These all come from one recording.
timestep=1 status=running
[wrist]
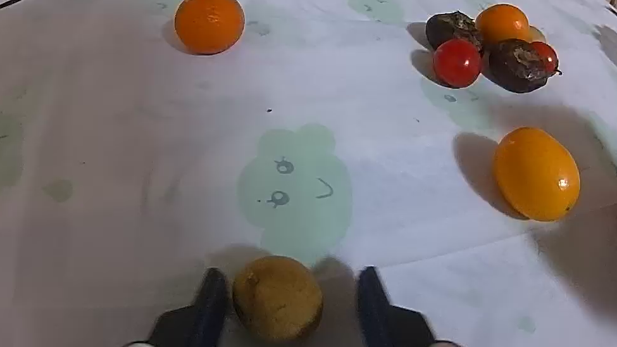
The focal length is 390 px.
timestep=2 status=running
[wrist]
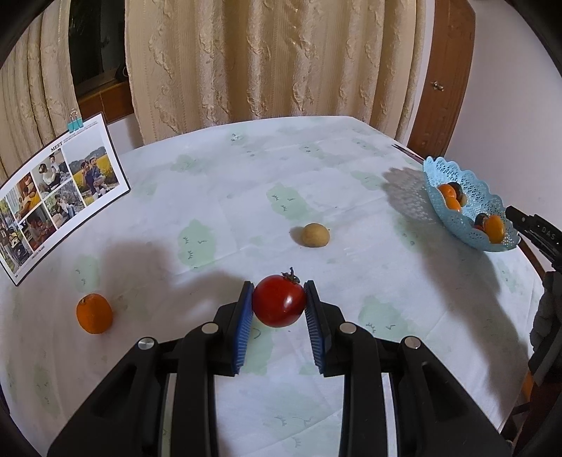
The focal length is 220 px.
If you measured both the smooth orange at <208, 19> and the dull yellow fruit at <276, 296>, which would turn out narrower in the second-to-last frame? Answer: dull yellow fruit
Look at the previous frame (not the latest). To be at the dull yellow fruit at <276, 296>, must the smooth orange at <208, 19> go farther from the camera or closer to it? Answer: closer
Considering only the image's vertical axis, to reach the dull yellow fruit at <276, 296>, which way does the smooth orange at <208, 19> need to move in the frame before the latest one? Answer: down
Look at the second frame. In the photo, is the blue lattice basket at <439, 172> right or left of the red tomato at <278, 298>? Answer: right
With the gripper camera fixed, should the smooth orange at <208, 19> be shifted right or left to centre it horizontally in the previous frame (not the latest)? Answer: right
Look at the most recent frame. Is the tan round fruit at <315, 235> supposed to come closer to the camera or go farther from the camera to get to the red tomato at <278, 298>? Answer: closer
